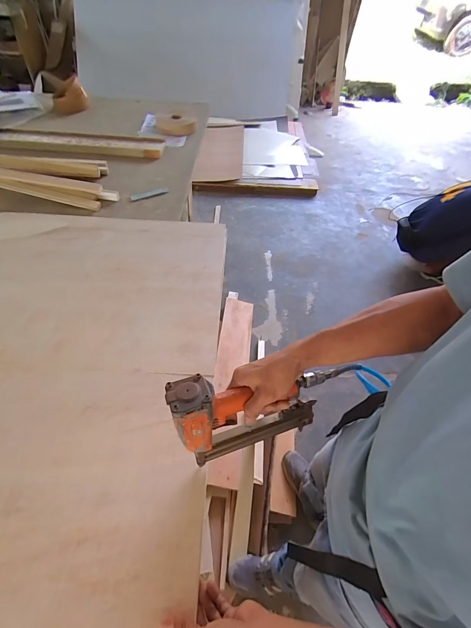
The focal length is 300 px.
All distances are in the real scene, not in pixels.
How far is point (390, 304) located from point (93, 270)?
2.257 ft

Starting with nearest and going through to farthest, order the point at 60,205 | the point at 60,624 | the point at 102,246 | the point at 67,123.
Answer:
the point at 60,624, the point at 102,246, the point at 60,205, the point at 67,123

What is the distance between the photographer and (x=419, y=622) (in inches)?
11.85

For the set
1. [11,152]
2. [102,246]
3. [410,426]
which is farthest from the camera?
[11,152]

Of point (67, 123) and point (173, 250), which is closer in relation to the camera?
point (173, 250)

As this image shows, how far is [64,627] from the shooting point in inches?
14.68

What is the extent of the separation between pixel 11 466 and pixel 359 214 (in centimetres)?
239.4

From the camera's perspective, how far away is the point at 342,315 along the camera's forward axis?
1.679 meters

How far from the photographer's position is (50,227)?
856mm

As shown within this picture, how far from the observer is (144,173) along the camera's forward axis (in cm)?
108.3

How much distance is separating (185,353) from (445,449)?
0.455 m

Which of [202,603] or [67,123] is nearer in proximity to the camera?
[202,603]

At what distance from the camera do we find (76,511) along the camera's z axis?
451 mm

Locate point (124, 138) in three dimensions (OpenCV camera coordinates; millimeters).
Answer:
(-456, -718, 1217)

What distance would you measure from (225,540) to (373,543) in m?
0.867

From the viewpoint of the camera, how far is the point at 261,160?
2.405 m

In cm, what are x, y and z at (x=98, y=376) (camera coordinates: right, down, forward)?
(-26.9, 12.2, 58.4)

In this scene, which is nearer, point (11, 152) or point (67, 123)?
point (11, 152)

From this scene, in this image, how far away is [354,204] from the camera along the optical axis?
7.540 ft

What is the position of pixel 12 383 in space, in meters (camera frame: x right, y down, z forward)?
(-0.428, 0.133, 0.563)

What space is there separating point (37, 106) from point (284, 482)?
6.458ft

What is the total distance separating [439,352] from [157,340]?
0.496 m

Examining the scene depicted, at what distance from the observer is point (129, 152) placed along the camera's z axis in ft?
3.899
